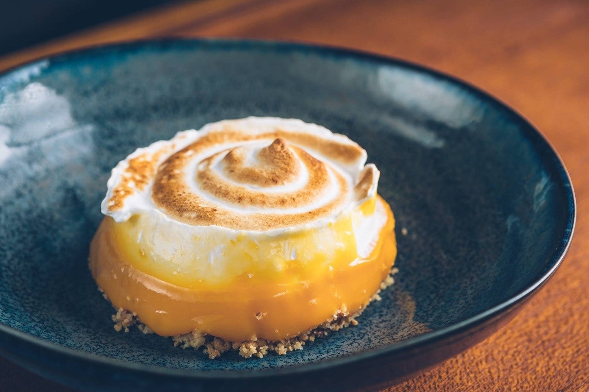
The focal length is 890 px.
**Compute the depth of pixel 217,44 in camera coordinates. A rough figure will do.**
About 33 cm.

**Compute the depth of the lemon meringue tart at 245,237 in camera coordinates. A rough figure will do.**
About 23 cm.

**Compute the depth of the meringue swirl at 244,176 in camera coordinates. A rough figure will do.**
About 25 cm.

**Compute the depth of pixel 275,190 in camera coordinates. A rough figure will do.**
About 25 cm.

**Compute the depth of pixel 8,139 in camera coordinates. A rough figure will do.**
About 28 cm.

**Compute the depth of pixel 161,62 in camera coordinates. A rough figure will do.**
About 32 cm.

